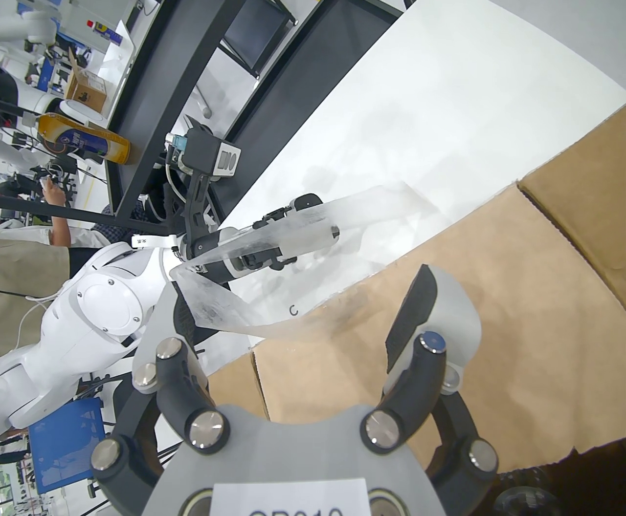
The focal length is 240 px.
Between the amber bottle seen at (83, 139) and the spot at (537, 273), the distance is 79.2 cm.
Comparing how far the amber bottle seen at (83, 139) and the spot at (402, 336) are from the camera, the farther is the amber bottle seen at (83, 139).
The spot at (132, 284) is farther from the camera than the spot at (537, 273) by 12.0 cm.
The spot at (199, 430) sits 5.4 cm from the camera.
